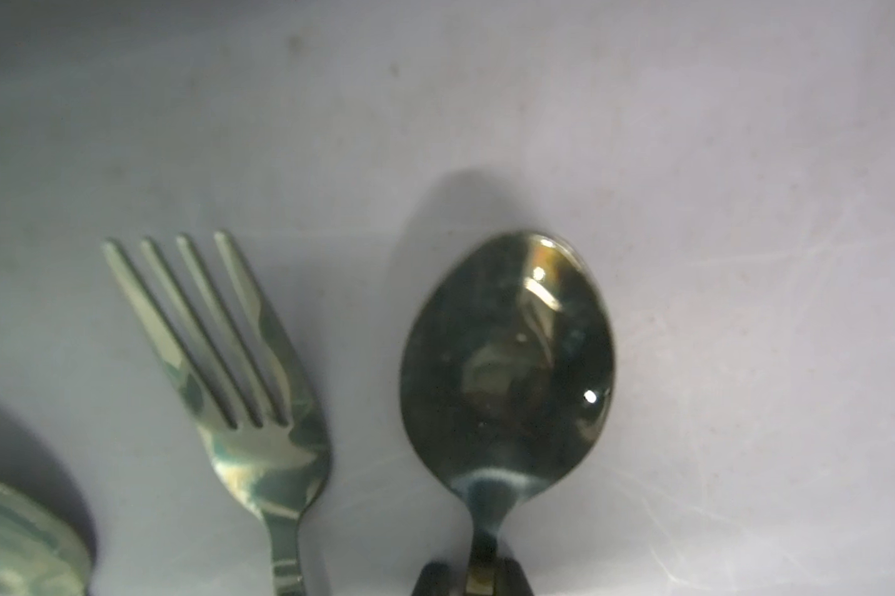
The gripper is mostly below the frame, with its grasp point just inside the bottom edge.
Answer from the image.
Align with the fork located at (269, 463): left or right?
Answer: left
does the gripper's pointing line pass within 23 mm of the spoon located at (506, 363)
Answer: No
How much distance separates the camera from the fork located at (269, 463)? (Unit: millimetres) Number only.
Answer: 83
